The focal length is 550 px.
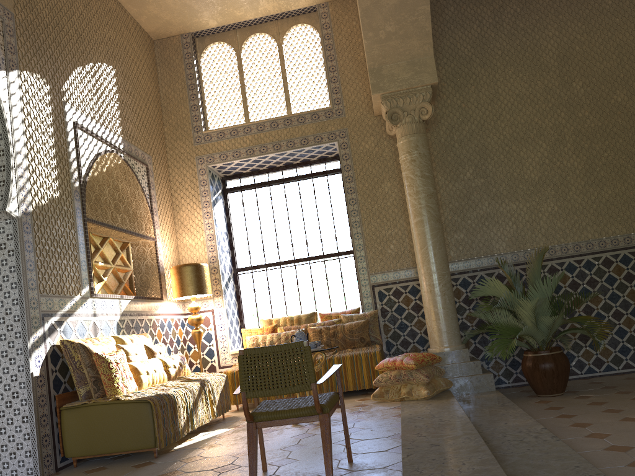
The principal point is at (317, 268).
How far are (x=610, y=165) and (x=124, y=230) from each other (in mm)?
9015

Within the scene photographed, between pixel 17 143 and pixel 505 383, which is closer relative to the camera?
pixel 17 143

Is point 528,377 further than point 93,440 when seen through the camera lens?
Yes

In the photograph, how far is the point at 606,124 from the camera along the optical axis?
10522mm

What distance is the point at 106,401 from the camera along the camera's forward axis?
668cm

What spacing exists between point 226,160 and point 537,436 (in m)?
8.22

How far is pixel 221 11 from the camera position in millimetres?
11346

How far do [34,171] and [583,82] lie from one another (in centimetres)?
980

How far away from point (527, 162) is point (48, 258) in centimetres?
859

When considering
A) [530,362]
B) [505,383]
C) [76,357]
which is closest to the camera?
[76,357]

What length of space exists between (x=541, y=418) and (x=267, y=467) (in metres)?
4.09

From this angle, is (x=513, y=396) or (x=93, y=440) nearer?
(x=93, y=440)

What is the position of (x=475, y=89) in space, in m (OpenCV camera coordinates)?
(3.16, -3.57, 10.94)

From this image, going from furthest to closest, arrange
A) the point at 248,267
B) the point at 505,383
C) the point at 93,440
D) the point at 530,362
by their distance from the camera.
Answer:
the point at 248,267, the point at 505,383, the point at 530,362, the point at 93,440

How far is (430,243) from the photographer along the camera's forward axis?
9.91 metres

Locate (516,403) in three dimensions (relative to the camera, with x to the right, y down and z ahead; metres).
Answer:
(3.20, 2.16, 8.82)

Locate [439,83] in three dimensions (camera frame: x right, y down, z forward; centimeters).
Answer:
(245, -373, 1105)

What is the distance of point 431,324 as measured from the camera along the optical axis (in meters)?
9.89

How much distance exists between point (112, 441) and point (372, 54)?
771 cm

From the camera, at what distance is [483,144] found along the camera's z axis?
10.8 m

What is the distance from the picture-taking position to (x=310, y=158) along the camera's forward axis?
40.0 feet

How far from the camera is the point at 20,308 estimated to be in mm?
6509

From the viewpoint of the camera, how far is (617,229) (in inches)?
407
